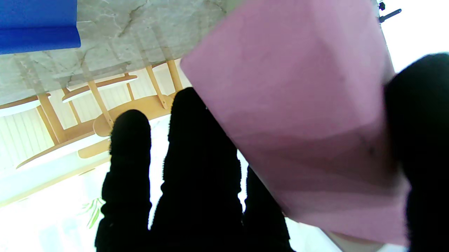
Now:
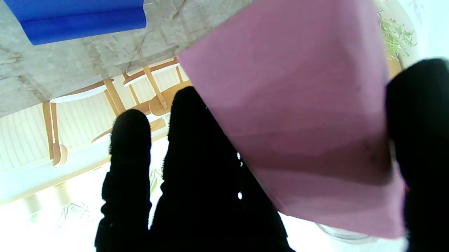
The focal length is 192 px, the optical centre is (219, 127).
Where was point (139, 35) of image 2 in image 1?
[78, 51]
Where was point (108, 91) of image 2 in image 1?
[42, 107]
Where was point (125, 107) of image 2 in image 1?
[63, 126]
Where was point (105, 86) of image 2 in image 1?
[38, 101]
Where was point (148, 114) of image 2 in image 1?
[92, 135]
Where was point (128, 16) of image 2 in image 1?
[57, 35]
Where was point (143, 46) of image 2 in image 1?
[85, 61]
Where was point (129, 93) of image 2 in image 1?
[69, 110]
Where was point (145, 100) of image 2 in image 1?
[88, 119]
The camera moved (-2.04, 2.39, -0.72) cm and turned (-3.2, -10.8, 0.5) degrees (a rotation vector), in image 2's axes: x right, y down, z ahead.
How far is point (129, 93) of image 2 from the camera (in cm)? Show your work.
In image 1: (69, 110)
Lens distortion: small
Corrected for the turn = (69, 110) rotated by (3.2, 10.8, -0.5) degrees = (120, 103)
Shift in y = 103 - 93 = 10 px
Pixels from centre = 103 - 127 = -24 px
Depth = (focal length × move down - pixels from centre × move ahead) / shift = (192 × 2.39 - (-24) × (-0.72)) / 10 = (458.88 - 17.28) / 10 = 441.6 / 10 = 44.2 cm
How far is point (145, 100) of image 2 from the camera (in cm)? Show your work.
In image 1: (88, 119)
Lens distortion: small
Corrected for the turn = (88, 119) rotated by (3.2, 10.8, -0.5) degrees = (135, 110)
Shift in x = 135 - 145 = -10 px
Pixels from centre = 135 - 219 = -84 px
Depth = (focal length × move right - pixels from centre × move ahead) / shift = (192 × (-2.04) - (-84) × (-0.72)) / (-10) = (-391.68 - 60.48) / (-10) = -452.16 / (-10) = 45.2 cm
